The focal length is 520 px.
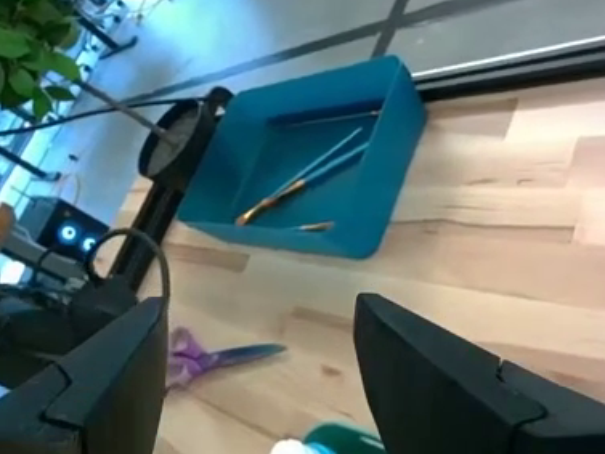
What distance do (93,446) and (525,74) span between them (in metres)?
0.48

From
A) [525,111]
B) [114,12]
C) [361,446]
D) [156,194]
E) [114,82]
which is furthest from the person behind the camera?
[114,12]

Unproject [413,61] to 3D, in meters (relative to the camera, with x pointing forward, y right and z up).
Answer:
(1.940, 0.383, 0.587)

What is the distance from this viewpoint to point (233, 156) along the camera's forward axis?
2.154 feet

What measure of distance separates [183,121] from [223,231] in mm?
190

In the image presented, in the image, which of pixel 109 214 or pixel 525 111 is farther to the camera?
pixel 109 214

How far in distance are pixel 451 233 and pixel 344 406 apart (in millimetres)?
165

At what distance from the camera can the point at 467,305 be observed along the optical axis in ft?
1.33

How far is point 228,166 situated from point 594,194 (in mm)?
397

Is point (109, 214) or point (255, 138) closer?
point (255, 138)

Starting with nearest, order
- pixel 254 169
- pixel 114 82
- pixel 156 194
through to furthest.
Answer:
pixel 254 169 → pixel 156 194 → pixel 114 82

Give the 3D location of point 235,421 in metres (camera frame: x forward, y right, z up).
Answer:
(0.489, -0.065, -0.184)

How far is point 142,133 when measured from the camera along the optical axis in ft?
10.88

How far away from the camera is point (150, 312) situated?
0.300 ft

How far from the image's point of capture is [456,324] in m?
0.40

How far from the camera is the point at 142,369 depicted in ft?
0.26

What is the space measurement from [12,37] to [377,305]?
1.570 feet

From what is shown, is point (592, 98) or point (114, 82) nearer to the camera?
point (592, 98)

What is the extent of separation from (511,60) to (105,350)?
0.48 meters

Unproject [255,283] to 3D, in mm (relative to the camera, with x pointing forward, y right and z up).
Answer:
(567, -52, -61)

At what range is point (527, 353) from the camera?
0.36 meters

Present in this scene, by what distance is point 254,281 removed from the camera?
1.863ft

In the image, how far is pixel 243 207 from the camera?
64.5 cm
